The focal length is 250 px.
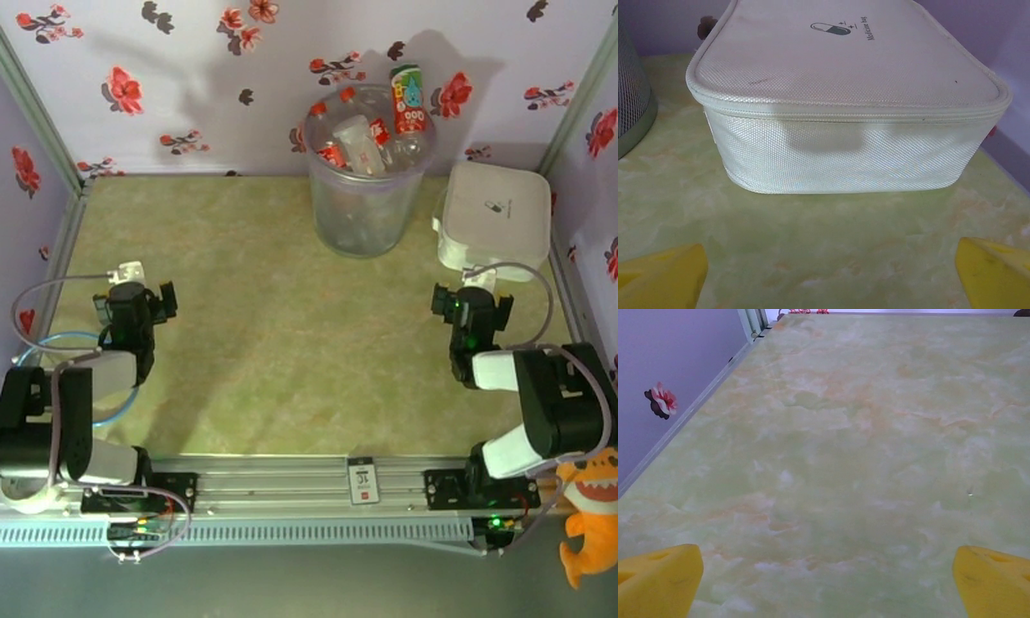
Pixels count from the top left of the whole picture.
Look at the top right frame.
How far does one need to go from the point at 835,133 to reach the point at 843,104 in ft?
0.066

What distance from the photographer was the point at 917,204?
213 millimetres

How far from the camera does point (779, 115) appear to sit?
147mm

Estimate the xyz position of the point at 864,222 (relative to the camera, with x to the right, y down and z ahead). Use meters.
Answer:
(0.031, 0.053, 0.198)

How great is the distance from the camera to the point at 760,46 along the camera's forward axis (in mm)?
196

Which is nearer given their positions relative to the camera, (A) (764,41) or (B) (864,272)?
(B) (864,272)

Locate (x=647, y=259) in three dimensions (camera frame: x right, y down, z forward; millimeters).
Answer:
(-56, 33, 78)

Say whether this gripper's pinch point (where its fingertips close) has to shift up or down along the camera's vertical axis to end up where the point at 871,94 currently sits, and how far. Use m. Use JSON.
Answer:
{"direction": "up", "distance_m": 0.073}

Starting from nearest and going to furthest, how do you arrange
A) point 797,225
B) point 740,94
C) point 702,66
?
point 740,94 → point 702,66 → point 797,225

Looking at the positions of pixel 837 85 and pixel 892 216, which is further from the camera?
pixel 892 216

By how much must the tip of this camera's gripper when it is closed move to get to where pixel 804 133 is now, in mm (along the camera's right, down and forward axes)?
(-15, -50, 65)

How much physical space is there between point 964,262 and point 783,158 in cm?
12.3

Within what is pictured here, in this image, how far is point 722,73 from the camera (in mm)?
159

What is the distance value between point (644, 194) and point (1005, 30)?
1.338 feet

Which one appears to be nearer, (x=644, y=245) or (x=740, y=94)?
(x=740, y=94)

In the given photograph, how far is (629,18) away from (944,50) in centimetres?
41.0

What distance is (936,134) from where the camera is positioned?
165 millimetres

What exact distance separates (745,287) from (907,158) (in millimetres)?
140

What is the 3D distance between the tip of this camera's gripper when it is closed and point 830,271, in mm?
88

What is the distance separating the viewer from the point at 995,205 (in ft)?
0.717

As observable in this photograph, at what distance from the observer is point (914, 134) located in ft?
0.535

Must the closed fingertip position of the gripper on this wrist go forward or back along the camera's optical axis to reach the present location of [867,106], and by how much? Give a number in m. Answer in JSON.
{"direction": "forward", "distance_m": 0.055}

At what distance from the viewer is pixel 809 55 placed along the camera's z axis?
18.8cm

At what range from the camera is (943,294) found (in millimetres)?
165

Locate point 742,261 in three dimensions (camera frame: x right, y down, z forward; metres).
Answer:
(-0.057, 0.073, 0.170)

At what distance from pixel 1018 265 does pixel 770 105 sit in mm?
128

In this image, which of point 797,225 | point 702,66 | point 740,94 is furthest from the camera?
point 797,225
